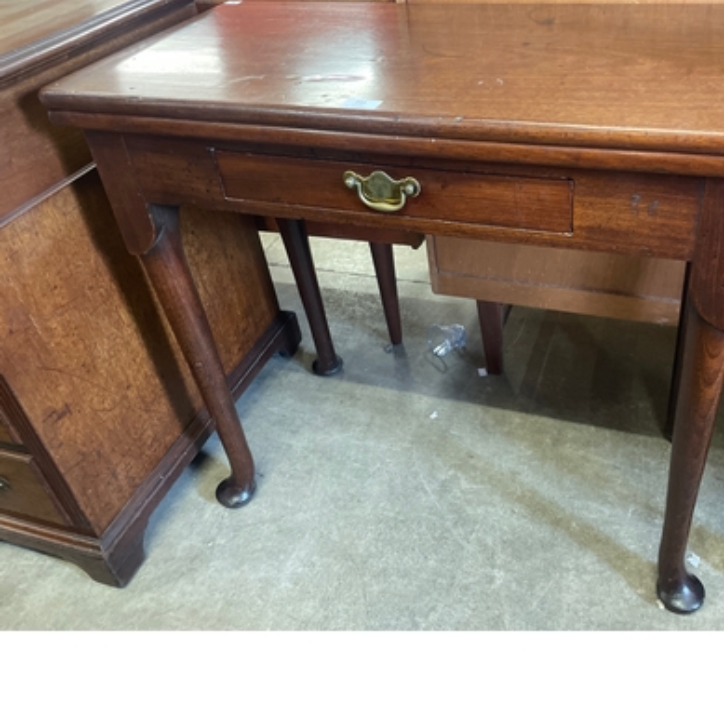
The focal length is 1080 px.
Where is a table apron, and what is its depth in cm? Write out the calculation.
Location: (434, 205)
Edges: (99, 160), (691, 222)
Apparent size = sqrt((691 - 99)**2 + (222 - 160)**2) = 595 px
Real size ~ 66.6 cm
Depth = focal length * real size / apparent size = 1080 * 66.6 / 595 = 120.9 cm
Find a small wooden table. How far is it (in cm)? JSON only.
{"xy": [468, 159], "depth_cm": 116.9}
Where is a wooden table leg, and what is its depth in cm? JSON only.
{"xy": [706, 363], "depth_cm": 125.1}
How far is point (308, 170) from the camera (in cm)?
125.3
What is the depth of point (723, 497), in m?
1.68
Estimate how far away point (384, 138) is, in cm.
117.4
